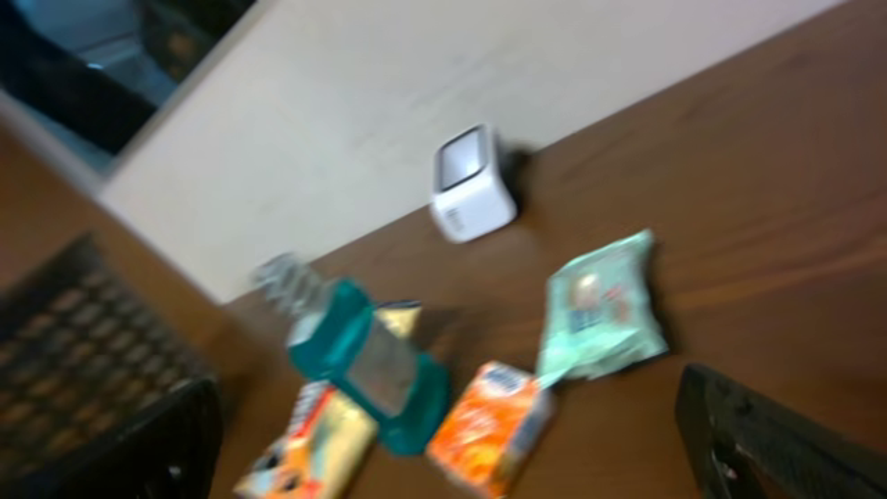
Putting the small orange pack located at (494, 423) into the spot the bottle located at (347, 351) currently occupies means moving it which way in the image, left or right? Left.
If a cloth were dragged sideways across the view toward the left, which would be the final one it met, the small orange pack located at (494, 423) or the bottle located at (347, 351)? The bottle.
